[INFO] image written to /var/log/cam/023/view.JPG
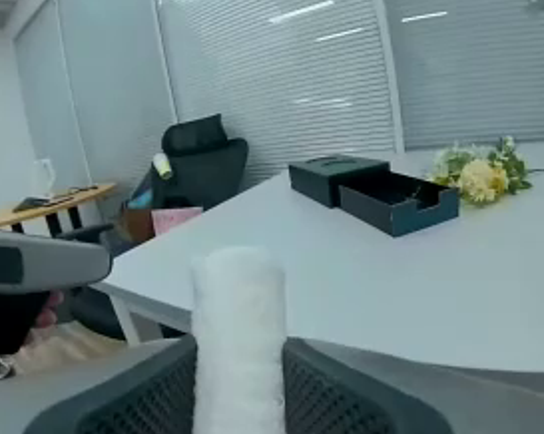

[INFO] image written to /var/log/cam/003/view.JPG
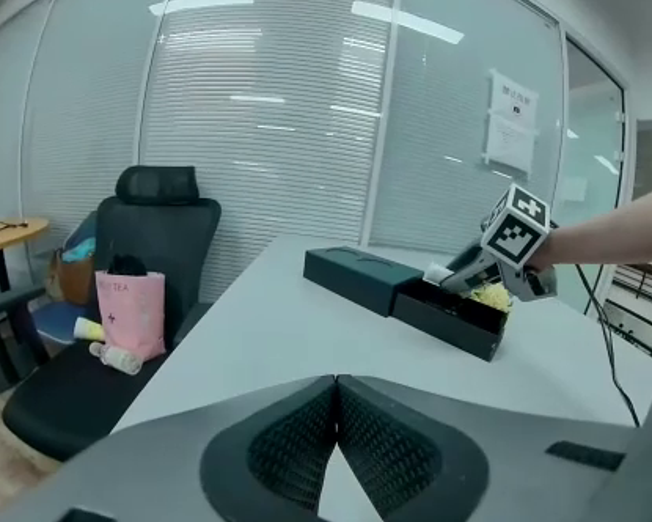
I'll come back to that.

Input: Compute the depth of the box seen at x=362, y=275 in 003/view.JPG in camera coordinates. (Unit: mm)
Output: 455 mm
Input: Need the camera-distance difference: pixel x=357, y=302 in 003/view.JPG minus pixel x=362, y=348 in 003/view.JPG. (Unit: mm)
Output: 137 mm
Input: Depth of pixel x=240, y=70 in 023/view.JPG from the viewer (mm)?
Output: 1304 mm
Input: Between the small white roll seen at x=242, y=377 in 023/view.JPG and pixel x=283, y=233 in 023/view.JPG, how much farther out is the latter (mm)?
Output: 436 mm
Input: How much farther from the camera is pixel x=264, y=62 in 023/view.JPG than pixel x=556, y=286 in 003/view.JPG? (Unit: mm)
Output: 977 mm
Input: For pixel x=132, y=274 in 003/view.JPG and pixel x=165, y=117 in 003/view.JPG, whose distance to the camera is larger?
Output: pixel x=165, y=117 in 003/view.JPG
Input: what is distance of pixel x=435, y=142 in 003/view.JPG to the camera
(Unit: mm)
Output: 974 mm
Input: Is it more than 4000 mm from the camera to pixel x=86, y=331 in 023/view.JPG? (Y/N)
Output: N
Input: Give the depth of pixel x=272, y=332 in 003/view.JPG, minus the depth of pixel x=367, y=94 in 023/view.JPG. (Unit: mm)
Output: -763 mm
